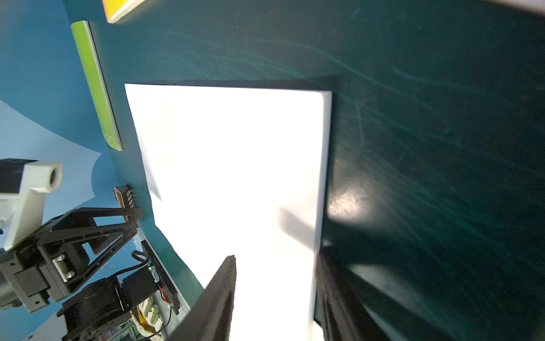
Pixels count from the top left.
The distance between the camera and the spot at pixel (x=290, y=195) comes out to 9.6 cm.
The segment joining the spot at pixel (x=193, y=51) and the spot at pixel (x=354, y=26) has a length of 10.2 cm.
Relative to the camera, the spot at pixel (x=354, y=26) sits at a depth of 6.1 cm.
